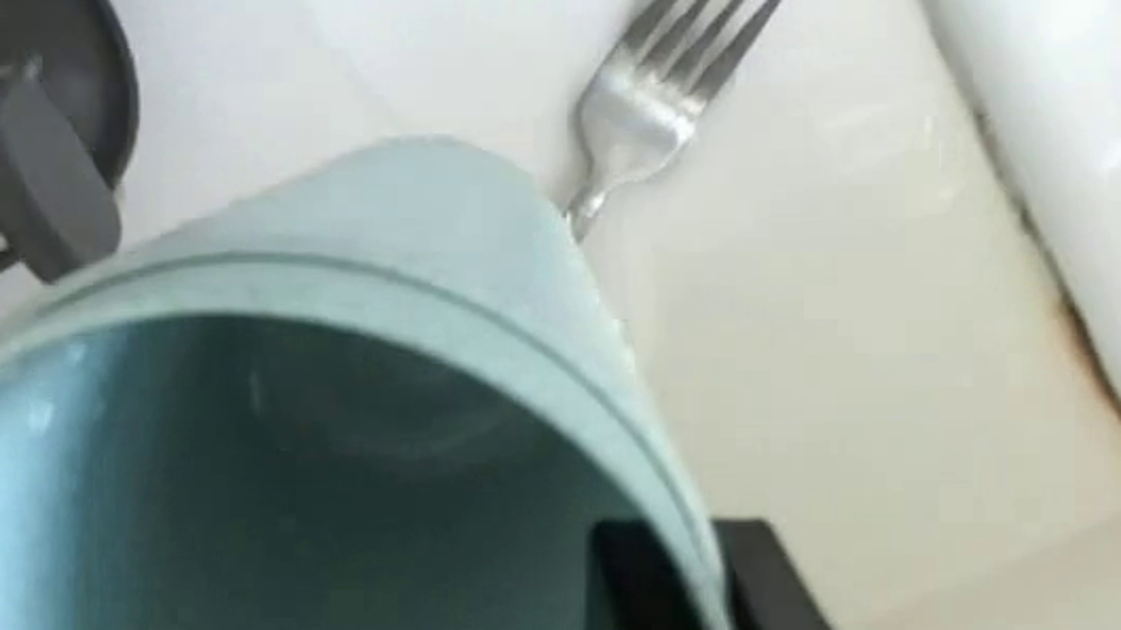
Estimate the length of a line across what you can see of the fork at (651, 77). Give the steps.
Actual size ≈ 2.8 cm
Endpoints: (609, 49), (704, 112)
Apparent size = √((704 − 609)² + (112 − 49)²) = 114 px
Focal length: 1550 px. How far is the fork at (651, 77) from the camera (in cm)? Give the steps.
Depth = focal length × actual size ÷ apparent size = 1550 × 2.8 ÷ 114 = 38.1 cm
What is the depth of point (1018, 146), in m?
0.379
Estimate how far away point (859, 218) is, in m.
0.395
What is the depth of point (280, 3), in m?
0.376
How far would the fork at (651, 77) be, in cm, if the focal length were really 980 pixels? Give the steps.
Depth = focal length × actual size ÷ apparent size = 980 × 2.8 ÷ 114 = 24.1 cm
